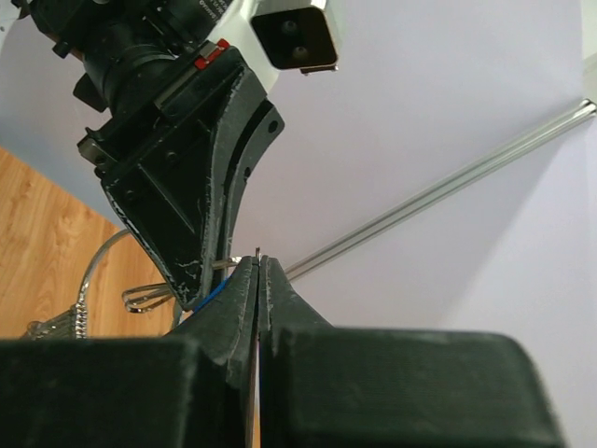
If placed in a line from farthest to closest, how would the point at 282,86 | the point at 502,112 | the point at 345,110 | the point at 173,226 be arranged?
1. the point at 502,112
2. the point at 345,110
3. the point at 282,86
4. the point at 173,226

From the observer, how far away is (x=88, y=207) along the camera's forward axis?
0.720m

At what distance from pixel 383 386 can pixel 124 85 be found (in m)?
0.238

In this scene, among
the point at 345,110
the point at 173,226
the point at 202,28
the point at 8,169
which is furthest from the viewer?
the point at 345,110

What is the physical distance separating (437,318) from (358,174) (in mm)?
344

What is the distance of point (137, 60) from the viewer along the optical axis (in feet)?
0.751

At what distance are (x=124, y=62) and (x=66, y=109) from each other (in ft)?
1.703

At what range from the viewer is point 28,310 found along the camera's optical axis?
50.5cm

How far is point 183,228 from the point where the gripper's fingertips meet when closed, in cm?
5.9

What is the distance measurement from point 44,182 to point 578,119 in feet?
3.523

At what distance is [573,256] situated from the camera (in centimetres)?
78.9

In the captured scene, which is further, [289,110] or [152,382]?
[289,110]

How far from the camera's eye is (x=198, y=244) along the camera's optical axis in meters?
0.188

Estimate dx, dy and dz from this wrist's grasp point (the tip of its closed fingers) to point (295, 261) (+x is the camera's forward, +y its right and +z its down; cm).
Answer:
(91.2, 1.0, 8.2)

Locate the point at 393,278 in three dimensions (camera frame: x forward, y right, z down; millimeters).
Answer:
(942, 213, 125)

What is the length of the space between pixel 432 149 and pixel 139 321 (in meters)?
0.703

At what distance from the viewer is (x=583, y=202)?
83.1 centimetres

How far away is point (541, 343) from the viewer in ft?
2.423

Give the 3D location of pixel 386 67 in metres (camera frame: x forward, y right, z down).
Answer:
(0.750, 0.160, -0.287)

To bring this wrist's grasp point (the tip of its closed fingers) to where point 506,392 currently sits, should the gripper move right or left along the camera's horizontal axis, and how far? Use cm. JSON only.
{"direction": "right", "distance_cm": 3.8}

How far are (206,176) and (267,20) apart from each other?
8.8 centimetres

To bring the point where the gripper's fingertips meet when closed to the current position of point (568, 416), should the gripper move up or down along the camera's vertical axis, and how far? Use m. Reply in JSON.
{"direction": "down", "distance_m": 0.285}

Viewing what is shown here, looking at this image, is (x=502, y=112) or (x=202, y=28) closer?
(x=202, y=28)

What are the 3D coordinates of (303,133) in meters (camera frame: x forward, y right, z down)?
(0.803, 0.008, -0.180)

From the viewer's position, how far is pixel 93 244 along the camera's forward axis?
2.251ft

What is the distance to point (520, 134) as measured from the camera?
0.938 meters

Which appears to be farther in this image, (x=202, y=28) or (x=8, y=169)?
(x=8, y=169)
